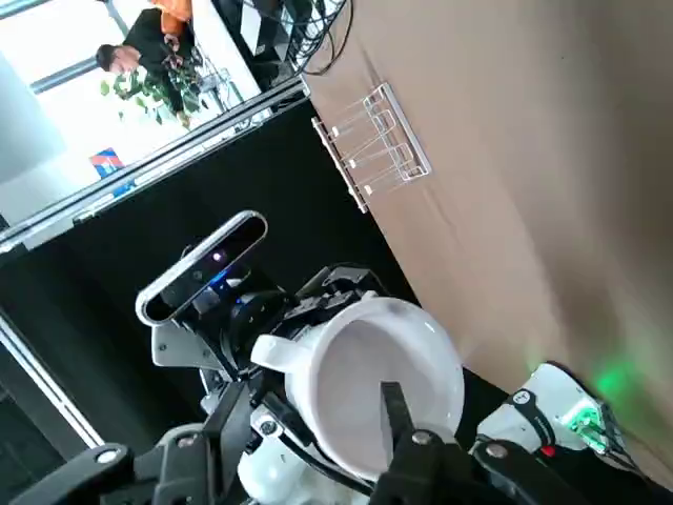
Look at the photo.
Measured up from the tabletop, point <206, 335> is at 52.6 centimeters.
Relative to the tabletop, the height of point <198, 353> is 54.2 centimeters.
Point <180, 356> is 55.6 centimeters above the tabletop.
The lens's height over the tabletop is 48.0 centimeters.
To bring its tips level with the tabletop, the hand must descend 48.3 centimeters.
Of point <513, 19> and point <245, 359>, point <513, 19> is lower.
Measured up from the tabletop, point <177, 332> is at 54.6 centimeters.
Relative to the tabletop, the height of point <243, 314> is 49.7 centimeters.
